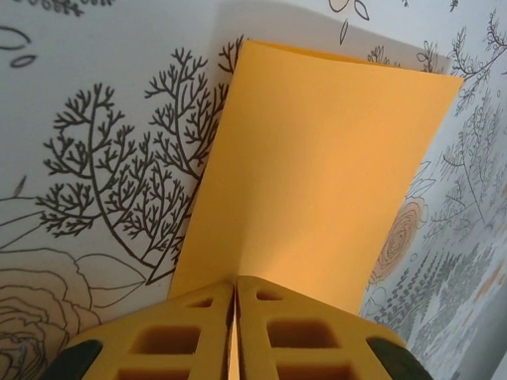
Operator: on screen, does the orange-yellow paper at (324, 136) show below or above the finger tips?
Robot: above
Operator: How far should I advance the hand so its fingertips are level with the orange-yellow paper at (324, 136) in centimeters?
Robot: 1.6
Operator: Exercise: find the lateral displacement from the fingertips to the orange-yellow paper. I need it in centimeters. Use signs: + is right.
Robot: +2.2
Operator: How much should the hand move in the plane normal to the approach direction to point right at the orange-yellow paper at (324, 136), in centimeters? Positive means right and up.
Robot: (+2.2, +3.5)
